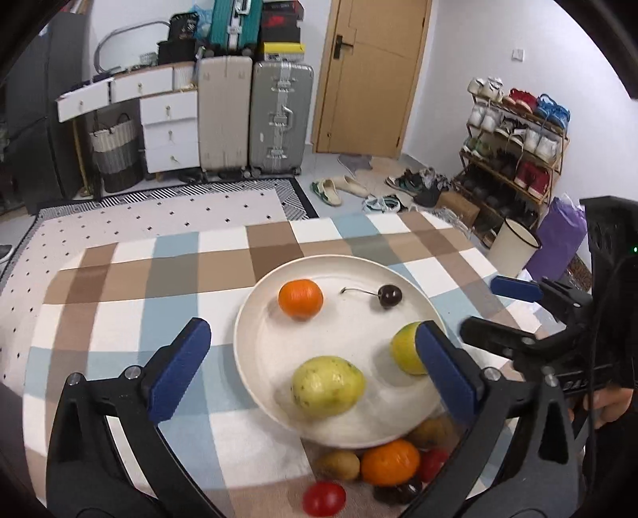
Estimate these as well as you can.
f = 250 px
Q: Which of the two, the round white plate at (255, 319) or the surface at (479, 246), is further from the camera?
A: Farther: the surface at (479, 246)
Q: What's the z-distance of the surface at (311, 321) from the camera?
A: I'd estimate 23.0 cm.
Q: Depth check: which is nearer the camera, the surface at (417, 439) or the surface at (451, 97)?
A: The surface at (417, 439) is closer.
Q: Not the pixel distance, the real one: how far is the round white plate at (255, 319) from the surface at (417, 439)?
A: Around 17.5 cm, point to point.
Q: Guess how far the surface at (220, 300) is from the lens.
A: Maybe 23.7 cm.
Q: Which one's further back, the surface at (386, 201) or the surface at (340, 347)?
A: Looks like the surface at (386, 201).
